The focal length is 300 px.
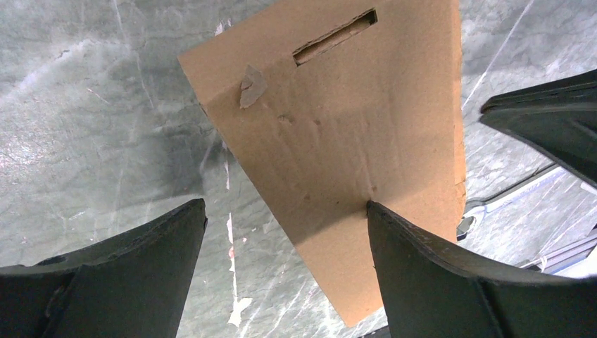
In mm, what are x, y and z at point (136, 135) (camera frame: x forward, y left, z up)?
(133, 71, 16)

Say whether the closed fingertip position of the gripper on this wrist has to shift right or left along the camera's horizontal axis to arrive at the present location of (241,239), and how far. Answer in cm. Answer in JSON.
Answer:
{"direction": "left", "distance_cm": 2.9}

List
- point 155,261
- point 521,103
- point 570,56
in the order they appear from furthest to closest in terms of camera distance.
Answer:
point 570,56 → point 521,103 → point 155,261

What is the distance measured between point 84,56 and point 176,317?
0.10 metres

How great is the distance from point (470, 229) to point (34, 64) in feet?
1.11

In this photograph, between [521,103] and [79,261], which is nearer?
[79,261]

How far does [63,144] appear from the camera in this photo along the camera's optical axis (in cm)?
12.3

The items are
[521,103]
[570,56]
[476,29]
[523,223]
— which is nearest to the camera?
[521,103]

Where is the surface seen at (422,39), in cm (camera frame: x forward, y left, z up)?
(10.5, -4.3, 4.6)

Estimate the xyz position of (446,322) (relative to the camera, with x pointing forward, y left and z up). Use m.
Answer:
(0.070, -0.035, -0.035)

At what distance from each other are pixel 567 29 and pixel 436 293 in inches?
9.72

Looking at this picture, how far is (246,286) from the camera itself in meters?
0.22

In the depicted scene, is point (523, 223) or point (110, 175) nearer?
point (110, 175)

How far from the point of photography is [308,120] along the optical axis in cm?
10.4

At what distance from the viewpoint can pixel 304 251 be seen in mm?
142

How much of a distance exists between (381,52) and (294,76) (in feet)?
0.10

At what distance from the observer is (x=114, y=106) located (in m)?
0.12

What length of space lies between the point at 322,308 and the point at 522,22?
10.39 inches

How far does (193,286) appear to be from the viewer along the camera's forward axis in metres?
0.20

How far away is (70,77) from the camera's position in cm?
11.2

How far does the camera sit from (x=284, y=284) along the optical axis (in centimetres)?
23.3

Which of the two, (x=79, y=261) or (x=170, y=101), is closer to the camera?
(x=79, y=261)

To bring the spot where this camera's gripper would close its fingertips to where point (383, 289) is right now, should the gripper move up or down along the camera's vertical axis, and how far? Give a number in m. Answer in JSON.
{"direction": "down", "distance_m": 0.030}

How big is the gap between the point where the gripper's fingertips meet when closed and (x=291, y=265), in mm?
91

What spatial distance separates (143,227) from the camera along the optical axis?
0.340 ft

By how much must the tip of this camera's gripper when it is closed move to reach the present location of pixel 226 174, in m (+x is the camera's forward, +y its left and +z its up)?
(0.012, 0.032, 0.015)
